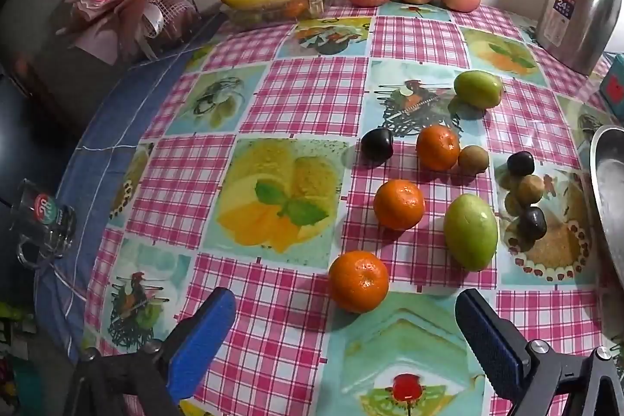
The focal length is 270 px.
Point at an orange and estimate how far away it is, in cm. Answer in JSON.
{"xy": [359, 280], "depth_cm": 15.2}
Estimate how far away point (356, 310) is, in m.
0.16
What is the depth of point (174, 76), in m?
0.33
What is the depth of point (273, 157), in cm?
23.2
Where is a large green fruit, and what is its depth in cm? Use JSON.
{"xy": [470, 227], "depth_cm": 15.5}
